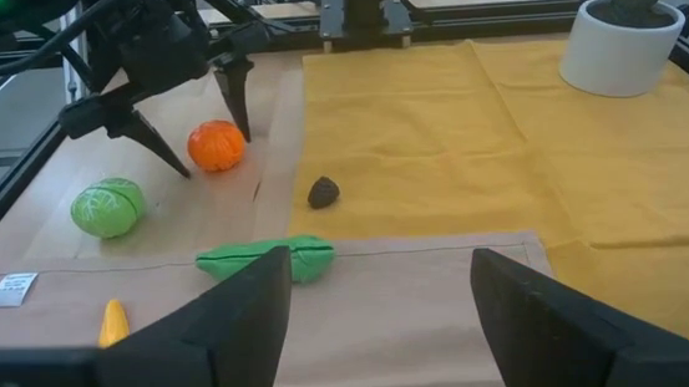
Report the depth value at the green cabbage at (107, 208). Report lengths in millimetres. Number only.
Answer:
311
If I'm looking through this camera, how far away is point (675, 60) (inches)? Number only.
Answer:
19.0
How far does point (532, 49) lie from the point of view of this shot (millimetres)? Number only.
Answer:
532
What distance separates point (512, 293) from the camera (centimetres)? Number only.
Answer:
8.3
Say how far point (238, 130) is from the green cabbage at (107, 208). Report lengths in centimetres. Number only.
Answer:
13.6
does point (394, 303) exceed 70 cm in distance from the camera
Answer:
no
